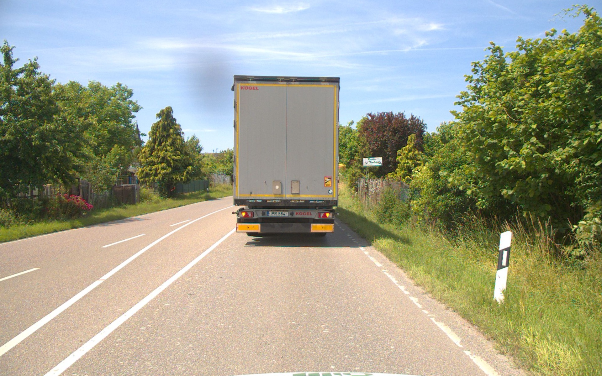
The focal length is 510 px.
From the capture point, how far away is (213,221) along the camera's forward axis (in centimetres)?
1991

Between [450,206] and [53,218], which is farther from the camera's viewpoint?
[53,218]

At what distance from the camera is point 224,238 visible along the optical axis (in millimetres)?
14035

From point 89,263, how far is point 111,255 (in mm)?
1048

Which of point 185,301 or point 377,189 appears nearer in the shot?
point 185,301

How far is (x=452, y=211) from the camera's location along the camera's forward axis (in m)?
12.0

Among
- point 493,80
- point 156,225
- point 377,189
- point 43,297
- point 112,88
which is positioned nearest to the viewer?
point 43,297

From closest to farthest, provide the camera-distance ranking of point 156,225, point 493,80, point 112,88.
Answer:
1. point 493,80
2. point 156,225
3. point 112,88

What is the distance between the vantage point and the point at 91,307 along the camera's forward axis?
6.24 meters

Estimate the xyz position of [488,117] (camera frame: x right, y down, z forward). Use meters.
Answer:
(3.29, -1.15, 9.12)

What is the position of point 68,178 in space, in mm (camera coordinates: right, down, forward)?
(-10188, -281, 21727)

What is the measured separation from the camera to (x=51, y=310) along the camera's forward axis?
615 cm

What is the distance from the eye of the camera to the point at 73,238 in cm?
1483

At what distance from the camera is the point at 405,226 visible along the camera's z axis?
16.4 m

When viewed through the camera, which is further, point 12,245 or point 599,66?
point 12,245

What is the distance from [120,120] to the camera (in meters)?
57.5

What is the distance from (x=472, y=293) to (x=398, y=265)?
283 centimetres

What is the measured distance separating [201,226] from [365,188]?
11.6m

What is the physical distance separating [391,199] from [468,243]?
7.88 metres

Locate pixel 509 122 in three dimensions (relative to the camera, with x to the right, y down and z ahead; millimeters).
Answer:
(3501, -1029, 8688)

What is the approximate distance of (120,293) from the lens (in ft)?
23.3

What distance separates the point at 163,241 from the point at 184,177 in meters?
29.8

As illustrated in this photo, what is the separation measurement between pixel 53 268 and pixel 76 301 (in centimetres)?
297
